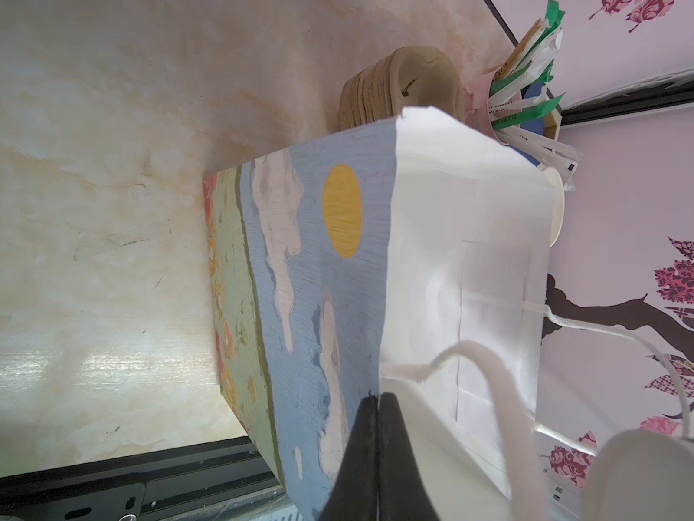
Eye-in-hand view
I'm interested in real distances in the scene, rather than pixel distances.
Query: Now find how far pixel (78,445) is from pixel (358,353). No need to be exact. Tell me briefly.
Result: I'd say 32 centimetres.
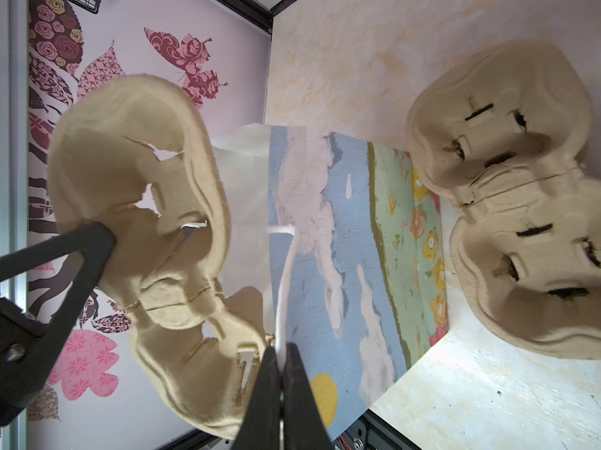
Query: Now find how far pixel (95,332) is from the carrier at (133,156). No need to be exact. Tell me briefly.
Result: I'd say 51 centimetres.
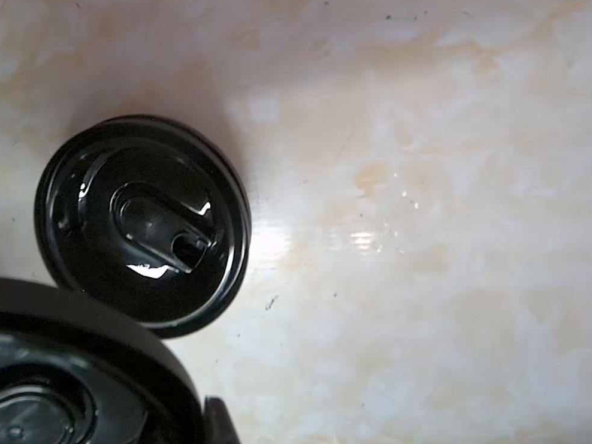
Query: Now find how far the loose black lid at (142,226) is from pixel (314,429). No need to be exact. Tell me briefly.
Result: I'd say 15 centimetres.
